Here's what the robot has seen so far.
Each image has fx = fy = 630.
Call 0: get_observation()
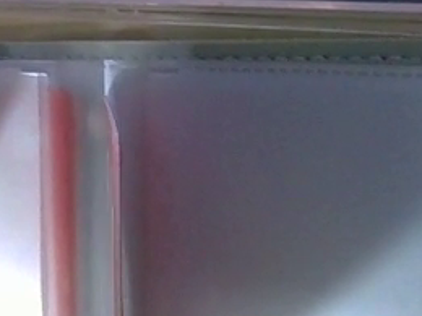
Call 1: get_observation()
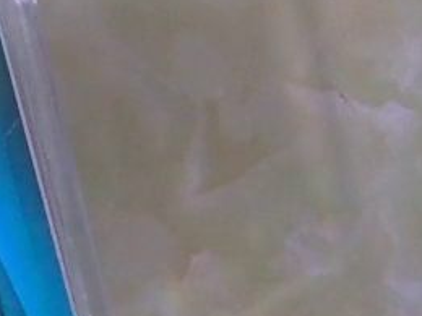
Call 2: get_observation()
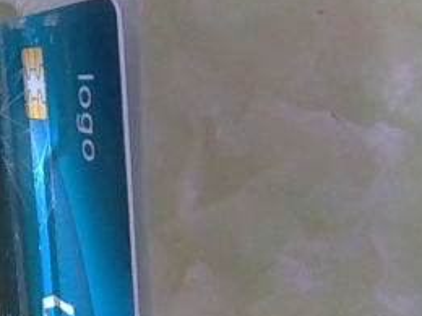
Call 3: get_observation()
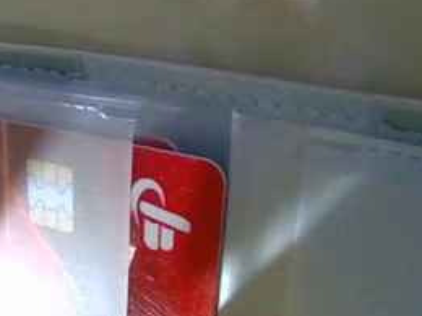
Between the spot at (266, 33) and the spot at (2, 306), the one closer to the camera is the spot at (266, 33).
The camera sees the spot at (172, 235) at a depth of 9 cm.
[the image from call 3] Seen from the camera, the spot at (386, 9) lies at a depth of 8 cm.
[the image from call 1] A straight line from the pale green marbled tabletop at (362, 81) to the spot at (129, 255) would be 6 cm long.
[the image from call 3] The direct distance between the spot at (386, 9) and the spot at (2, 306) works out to 8 cm.
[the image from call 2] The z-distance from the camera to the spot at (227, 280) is 15 cm.
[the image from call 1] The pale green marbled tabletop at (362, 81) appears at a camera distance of 14 cm.
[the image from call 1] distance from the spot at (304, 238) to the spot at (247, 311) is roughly 2 cm
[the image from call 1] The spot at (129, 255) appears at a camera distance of 14 cm.
